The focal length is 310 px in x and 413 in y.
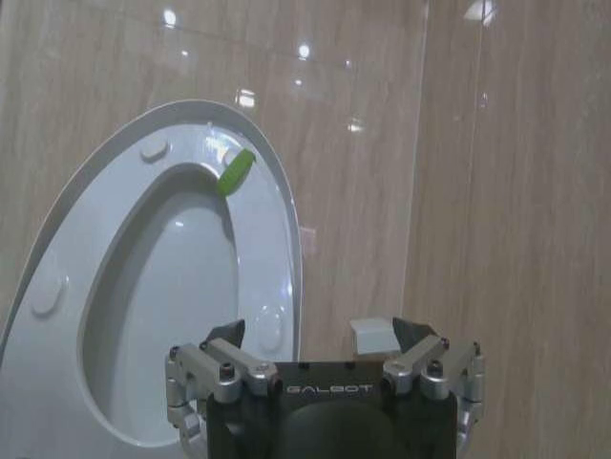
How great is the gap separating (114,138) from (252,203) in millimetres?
242

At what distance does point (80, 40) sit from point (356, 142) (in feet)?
2.344

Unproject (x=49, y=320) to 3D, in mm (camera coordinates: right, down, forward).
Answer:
(-339, 77, 395)

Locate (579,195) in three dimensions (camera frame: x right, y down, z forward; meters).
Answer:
(0.308, -0.040, 0.349)

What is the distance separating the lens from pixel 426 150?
2.504 ft

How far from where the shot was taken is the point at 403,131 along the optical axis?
814 millimetres

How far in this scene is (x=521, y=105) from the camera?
0.456 metres

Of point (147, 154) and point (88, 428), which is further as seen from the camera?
point (147, 154)

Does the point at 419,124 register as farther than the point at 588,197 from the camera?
Yes

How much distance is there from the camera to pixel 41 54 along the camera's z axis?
0.737m

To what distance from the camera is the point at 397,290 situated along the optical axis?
78.9cm

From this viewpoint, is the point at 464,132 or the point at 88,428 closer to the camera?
the point at 88,428

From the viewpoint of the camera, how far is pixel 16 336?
38.9cm

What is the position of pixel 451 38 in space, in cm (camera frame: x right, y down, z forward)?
(32.2, -34.6, 69.4)

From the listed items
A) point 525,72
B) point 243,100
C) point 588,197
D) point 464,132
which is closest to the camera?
point 588,197

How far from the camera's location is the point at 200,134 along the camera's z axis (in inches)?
19.70

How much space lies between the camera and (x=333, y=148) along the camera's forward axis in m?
0.799

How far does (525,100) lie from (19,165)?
41.16 inches

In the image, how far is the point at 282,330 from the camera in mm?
416

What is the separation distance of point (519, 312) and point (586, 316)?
93 mm

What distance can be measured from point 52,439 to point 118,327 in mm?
121

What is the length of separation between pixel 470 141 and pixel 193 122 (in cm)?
50.4

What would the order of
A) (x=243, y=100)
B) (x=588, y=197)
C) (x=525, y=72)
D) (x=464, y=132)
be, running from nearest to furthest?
(x=588, y=197) → (x=525, y=72) → (x=464, y=132) → (x=243, y=100)
